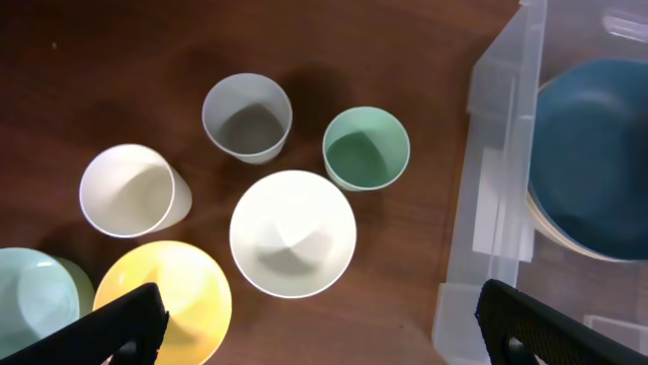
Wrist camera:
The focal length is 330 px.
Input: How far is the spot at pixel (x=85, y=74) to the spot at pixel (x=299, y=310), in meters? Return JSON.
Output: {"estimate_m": 0.36}
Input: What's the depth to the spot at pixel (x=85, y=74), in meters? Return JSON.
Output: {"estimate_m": 0.37}
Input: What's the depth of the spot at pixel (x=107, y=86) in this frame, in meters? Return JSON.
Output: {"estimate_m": 0.37}
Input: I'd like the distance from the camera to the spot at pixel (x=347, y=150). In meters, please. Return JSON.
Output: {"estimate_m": 0.38}
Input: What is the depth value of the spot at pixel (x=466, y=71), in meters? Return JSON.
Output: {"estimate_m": 0.41}
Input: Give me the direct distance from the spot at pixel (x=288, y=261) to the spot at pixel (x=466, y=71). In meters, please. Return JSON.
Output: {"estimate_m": 0.32}
